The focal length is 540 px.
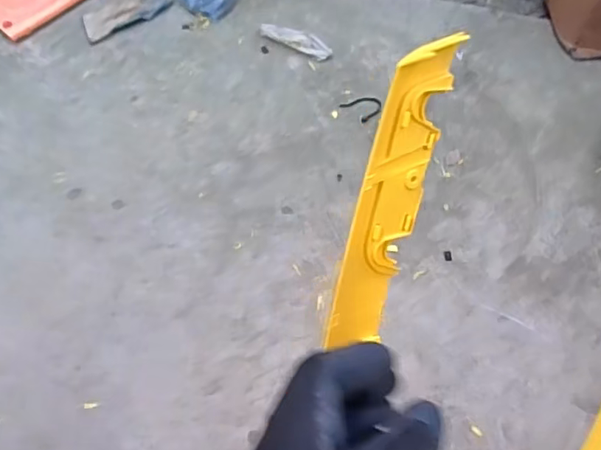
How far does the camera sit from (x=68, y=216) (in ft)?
3.09

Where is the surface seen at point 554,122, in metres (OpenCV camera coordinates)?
(0.460, -0.185, 0.994)

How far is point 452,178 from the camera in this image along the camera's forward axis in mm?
947

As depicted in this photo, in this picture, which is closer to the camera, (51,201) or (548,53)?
(51,201)

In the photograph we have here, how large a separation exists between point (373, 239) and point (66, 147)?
78.0 centimetres

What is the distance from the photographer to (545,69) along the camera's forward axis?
1055 millimetres

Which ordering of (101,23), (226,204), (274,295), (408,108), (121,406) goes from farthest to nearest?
(101,23)
(226,204)
(274,295)
(121,406)
(408,108)

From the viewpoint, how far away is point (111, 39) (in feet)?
3.80

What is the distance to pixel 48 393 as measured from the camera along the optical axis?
0.76 meters

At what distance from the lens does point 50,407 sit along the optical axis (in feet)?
2.47

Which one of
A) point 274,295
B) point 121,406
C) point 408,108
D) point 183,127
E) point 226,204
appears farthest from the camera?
point 183,127

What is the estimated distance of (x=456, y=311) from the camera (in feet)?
2.64

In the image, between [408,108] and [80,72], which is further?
[80,72]

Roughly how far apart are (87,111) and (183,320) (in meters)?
0.51

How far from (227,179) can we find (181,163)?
3.89 inches

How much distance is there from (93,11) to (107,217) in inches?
21.28

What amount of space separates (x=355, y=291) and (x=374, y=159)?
0.12 meters

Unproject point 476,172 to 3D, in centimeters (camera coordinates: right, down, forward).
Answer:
(30.4, -9.0, 94.0)

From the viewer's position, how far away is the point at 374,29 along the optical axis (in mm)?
1152

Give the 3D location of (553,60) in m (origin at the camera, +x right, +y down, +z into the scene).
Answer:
(0.492, -0.319, 1.072)

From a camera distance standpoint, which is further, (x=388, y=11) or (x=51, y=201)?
(x=388, y=11)

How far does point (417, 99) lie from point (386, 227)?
10.6cm

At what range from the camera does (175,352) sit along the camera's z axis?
0.79 metres
